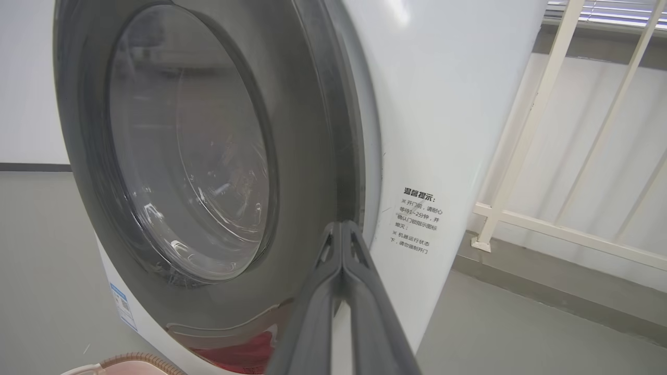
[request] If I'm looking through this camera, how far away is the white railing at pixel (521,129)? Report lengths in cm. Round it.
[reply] 90 centimetres
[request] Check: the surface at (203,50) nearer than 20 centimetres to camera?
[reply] No
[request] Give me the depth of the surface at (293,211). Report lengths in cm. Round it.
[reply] 18 centimetres
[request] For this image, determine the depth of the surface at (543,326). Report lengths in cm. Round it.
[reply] 77 centimetres
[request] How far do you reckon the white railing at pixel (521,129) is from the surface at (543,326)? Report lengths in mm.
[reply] 666 millimetres
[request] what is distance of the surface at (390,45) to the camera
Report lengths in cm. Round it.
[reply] 16 centimetres
